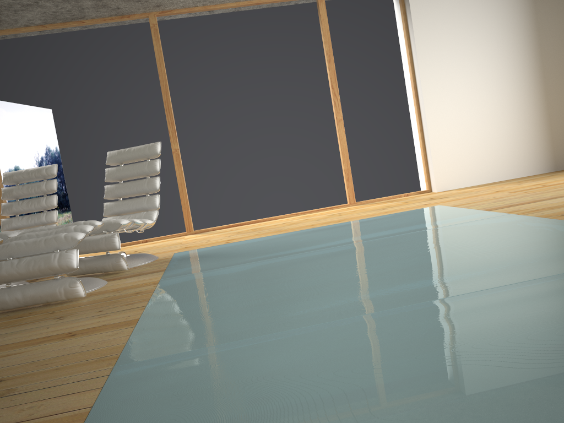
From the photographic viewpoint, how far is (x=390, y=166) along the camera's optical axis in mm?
5721

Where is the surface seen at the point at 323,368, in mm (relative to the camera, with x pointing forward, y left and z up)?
(1372, -115, -483)

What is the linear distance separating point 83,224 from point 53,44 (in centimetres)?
285

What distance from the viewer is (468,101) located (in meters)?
5.67

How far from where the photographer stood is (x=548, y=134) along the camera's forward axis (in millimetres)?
5818

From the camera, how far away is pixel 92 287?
3101 millimetres

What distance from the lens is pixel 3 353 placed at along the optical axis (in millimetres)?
2034

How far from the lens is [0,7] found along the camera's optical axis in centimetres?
451

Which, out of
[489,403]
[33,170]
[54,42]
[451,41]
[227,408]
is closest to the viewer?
[489,403]

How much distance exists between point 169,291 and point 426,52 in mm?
4251

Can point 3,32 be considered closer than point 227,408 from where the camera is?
No

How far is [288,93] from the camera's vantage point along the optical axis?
218 inches

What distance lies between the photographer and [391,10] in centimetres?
565

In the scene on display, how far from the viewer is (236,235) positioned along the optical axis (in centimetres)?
470

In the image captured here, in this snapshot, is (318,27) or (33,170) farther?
(318,27)

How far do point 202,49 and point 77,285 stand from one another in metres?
3.35

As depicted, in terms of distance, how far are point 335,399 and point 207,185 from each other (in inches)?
173

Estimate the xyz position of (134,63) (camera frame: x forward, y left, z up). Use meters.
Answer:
(5.28, 1.60, 1.44)

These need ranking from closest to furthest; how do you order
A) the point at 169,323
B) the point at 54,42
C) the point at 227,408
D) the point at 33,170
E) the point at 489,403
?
the point at 489,403
the point at 227,408
the point at 169,323
the point at 33,170
the point at 54,42

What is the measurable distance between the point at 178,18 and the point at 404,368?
4917 millimetres

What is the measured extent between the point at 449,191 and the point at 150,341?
4.43 metres

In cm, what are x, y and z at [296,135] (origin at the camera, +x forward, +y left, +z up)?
(556, -17, 70)

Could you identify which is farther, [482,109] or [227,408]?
[482,109]
